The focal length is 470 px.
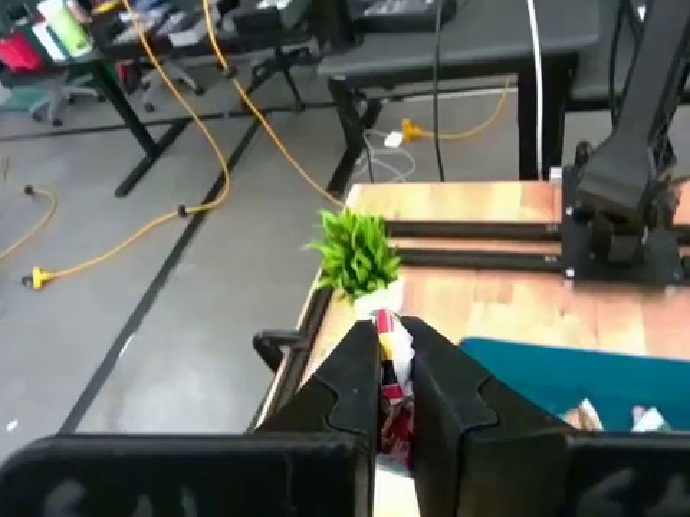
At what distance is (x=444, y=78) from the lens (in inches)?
30.96

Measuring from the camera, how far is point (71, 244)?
8.536 feet

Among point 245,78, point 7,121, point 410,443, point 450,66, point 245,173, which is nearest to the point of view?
point 410,443

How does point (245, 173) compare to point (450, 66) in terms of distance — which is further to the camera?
point (245, 173)

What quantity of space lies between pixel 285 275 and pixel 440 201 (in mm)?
1320

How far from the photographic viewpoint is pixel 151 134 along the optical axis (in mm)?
3290

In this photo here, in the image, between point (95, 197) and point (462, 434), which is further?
point (95, 197)

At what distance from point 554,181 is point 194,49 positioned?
1.595 metres

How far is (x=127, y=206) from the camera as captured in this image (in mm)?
2729

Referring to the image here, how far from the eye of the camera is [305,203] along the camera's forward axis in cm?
228.1

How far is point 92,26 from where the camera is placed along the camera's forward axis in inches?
86.86

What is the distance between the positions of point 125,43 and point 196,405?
1519 millimetres

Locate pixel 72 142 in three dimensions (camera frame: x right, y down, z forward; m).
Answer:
(-2.127, -0.902, 3.578)

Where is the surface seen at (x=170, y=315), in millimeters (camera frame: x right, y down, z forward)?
(-759, 246, 2000)

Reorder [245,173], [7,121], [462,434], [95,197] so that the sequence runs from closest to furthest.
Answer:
[462,434] < [245,173] < [95,197] < [7,121]

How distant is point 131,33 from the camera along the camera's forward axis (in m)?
1.994

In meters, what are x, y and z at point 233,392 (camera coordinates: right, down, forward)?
(-0.398, 0.479, 1.645)

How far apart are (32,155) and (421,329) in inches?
172.86

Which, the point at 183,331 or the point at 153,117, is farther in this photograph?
the point at 153,117

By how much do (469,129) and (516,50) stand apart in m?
1.660

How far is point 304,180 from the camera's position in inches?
94.91

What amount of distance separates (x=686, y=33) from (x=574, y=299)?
0.298m

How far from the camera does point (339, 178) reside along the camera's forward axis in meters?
2.341
